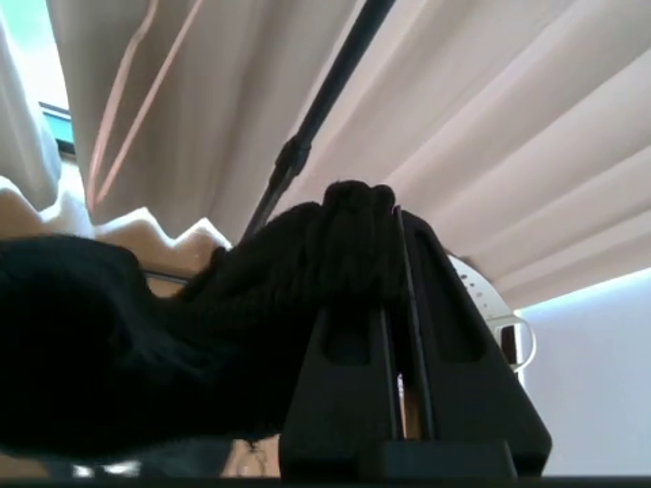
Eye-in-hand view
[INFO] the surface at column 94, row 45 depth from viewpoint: 676 mm.
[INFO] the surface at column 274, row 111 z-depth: 784 mm.
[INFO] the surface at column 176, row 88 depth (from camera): 740 mm.
